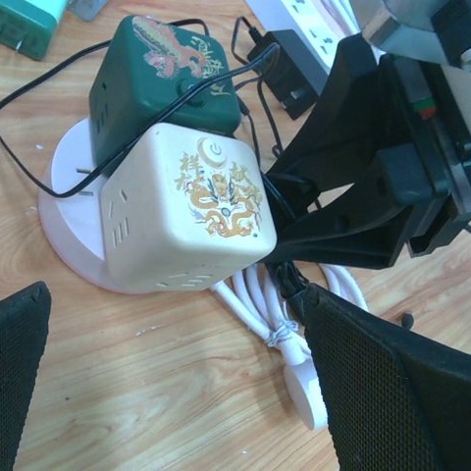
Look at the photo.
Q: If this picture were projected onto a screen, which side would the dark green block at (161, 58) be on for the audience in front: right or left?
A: left
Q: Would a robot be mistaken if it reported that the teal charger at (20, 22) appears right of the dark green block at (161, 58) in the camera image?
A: yes
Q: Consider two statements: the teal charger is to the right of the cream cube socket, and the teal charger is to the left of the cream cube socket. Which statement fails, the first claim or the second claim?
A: the first claim
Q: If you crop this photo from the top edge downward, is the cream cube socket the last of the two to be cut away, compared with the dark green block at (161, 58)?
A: yes
